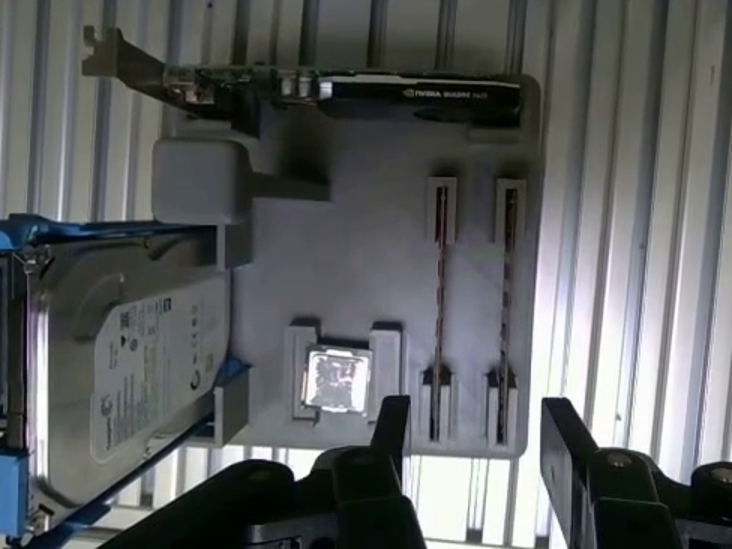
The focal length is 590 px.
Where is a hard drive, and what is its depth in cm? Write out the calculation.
Location: (110, 321)
Opposite edges: (91, 501), (111, 229)
Span in the image = √((111 − 91)² + (501 − 229)²) = 273 px
True span ≈ 10.3 cm
Depth = focal length × true span ÷ span in the image = 590 × 10.3 ÷ 273 = 22.3 cm
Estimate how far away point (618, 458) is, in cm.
10.9
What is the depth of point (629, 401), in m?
0.337
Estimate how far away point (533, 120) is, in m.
0.327
